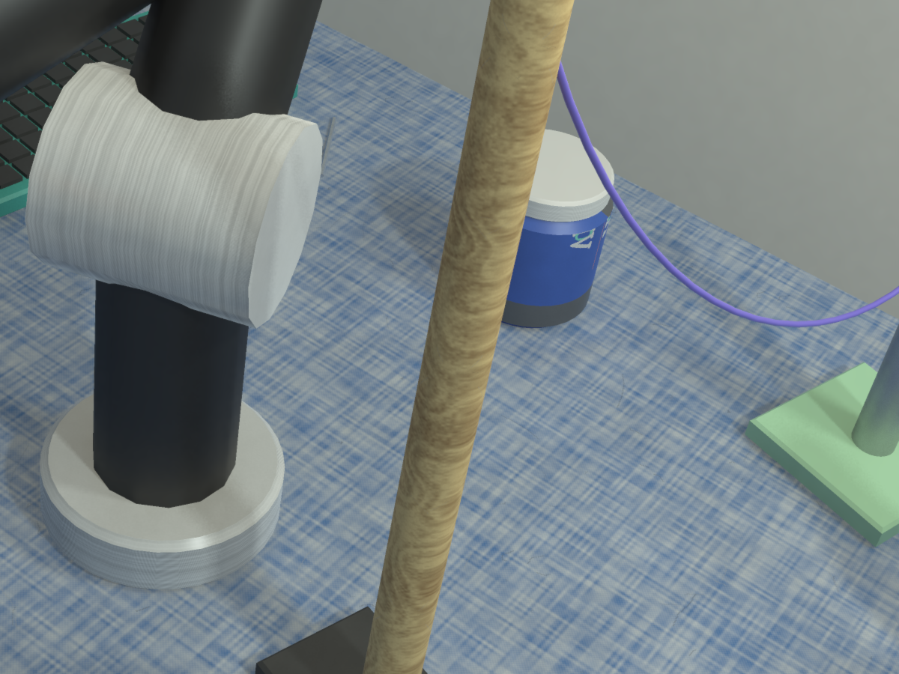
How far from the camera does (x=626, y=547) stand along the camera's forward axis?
2.903 feet

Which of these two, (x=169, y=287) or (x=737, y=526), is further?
(x=737, y=526)

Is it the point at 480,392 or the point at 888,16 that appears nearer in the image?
the point at 480,392

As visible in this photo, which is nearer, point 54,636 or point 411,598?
point 411,598

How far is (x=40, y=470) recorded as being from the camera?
32.31 inches

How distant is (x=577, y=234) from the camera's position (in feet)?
3.15

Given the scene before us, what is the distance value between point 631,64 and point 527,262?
19.43 inches

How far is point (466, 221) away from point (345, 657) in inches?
11.58

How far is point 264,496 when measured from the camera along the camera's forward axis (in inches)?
32.48

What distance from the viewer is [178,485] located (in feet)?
2.63

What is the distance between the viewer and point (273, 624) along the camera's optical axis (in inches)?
31.91

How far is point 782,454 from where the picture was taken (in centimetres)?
94.4

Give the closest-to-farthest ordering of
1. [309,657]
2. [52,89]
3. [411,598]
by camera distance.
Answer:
[411,598], [309,657], [52,89]

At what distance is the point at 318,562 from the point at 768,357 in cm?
33.3

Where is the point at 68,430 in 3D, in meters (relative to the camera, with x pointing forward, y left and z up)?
(0.839, 0.192, -0.047)

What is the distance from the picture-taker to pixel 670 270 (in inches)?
26.80

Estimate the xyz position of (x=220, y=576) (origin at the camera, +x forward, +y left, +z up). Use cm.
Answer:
(82.1, 11.3, -11.8)

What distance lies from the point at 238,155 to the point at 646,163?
2.666 feet

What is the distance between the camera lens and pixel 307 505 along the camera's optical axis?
34.36 inches

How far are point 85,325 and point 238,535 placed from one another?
0.671 feet

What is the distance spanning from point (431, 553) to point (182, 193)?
0.18 m

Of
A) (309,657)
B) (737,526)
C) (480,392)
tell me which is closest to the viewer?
(480,392)

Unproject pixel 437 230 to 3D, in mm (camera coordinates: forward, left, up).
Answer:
(1070, 7, 69)
